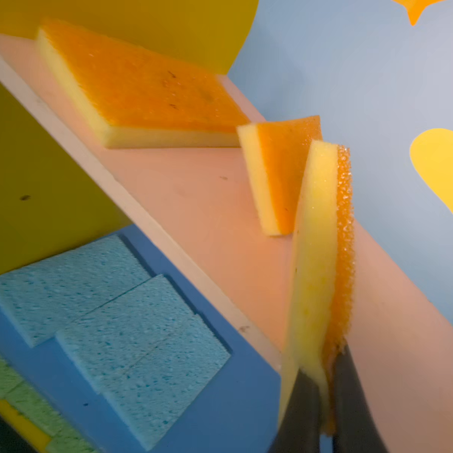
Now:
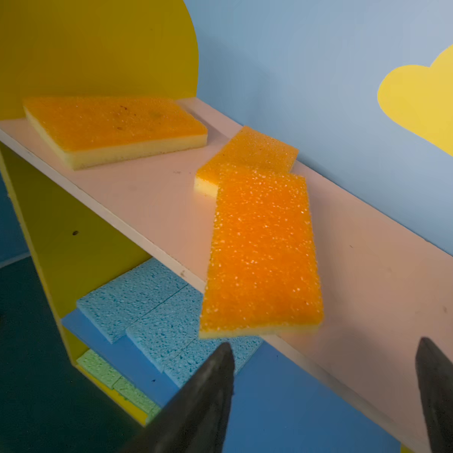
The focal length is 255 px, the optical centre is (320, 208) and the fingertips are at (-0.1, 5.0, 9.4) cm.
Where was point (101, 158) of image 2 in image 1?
[144, 140]
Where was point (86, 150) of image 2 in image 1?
[134, 127]
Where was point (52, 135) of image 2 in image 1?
[88, 92]
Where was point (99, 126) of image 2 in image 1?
[148, 96]
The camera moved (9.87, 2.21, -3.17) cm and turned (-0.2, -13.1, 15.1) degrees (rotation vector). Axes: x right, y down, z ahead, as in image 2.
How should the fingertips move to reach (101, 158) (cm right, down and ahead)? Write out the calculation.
In image 1: (144, 140)
Lens distortion: small
Corrected for the turn = (144, 140) rotated by (0.2, 13.1, -15.1) degrees = (209, 183)
Shift in x = 209 − 101 = 108 px
Pixels from centre = 209 − 320 = -111 px
Depth = (focal length × move right − pixels from centre × move ahead) / shift = (255 × 9.87 − (-111) × (-3.17)) / 108 = (2516.85 − 351.87) / 108 = 2164.98 / 108 = 20.0 cm
Right of the camera ≈ -17.3 cm
Down from the camera ≈ -3.7 cm
Offset = (right, down, depth) − fingertips = (-17.3, -3.7, 20.0) − (-0.1, 5.0, 9.4) = (-17.2, -8.7, 10.6) cm
Between the fingers? no
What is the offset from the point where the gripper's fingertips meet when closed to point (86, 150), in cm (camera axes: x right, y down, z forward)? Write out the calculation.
In image 1: (134, 127)
Lens distortion: small
Corrected for the turn = (134, 127) rotated by (0.2, 13.1, -15.1) degrees = (199, 174)
Shift in x = 199 − 86 = 113 px
Pixels from centre = 199 − 320 = -121 px
Depth = (focal length × move right − pixels from centre × move ahead) / shift = (255 × 9.87 − (-121) × (-3.17)) / 113 = (2516.85 − 383.57) / 113 = 2133.28 / 113 = 18.9 cm
Right of the camera ≈ -17.5 cm
Down from the camera ≈ -4.0 cm
Offset = (right, down, depth) − fingertips = (-17.5, -4.0, 18.9) − (-0.1, 5.0, 9.4) = (-17.4, -9.0, 9.5) cm
Between the fingers? no
